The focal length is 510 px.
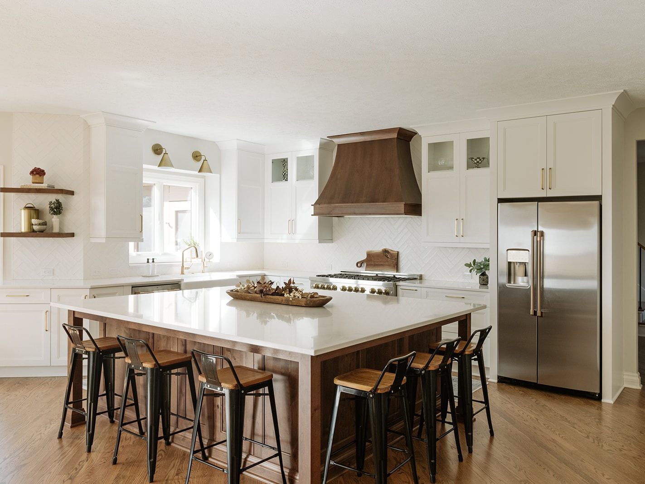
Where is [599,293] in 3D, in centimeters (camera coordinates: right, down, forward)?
(236, 44, 429)

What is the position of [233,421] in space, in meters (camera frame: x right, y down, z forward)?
(-0.45, 0.89, 2.55)

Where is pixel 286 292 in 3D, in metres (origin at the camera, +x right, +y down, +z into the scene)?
(-0.26, 0.37, 3.67)

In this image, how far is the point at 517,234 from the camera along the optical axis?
4.64m

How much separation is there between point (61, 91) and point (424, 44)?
10.3ft

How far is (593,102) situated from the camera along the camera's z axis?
4.26 meters

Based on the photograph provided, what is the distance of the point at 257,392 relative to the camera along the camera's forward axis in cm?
288

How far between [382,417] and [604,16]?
248cm

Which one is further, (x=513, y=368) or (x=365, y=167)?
(x=365, y=167)

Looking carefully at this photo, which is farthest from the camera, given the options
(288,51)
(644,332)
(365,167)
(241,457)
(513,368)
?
(644,332)

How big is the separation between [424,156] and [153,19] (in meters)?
3.45

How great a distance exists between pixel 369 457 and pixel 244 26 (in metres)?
2.69

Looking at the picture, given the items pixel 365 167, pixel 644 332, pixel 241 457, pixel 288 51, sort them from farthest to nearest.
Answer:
pixel 644 332, pixel 365 167, pixel 288 51, pixel 241 457

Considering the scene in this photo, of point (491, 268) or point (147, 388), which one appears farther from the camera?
point (491, 268)

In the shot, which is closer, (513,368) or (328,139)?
(513,368)

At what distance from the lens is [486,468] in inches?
119

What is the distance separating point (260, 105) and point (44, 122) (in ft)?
7.64

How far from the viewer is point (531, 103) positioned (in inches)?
178

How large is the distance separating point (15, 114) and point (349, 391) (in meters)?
4.69

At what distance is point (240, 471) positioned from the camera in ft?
8.27

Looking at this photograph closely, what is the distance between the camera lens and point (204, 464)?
306 centimetres

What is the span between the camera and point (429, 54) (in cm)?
339

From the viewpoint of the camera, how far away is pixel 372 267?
21.0ft
